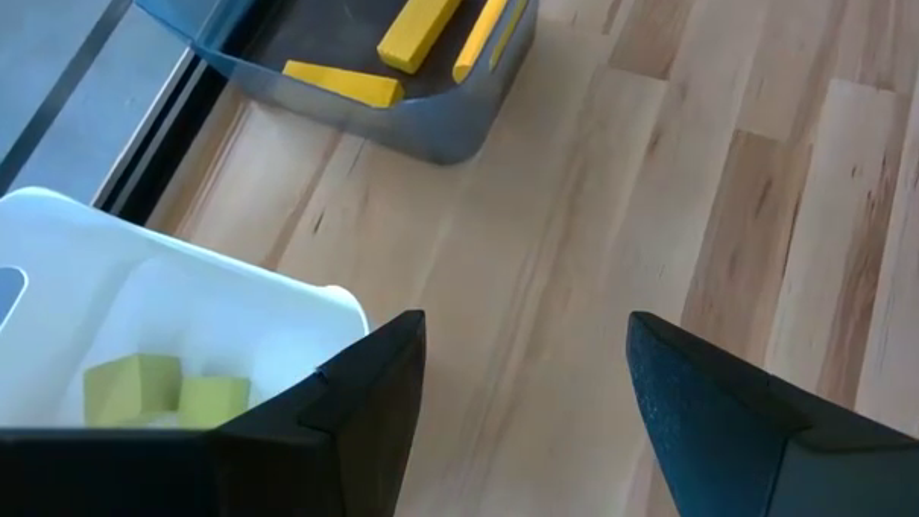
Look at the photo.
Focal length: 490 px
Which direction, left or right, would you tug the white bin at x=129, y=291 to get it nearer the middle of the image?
right

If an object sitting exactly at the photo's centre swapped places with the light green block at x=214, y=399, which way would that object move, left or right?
left

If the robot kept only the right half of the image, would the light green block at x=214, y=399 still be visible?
no

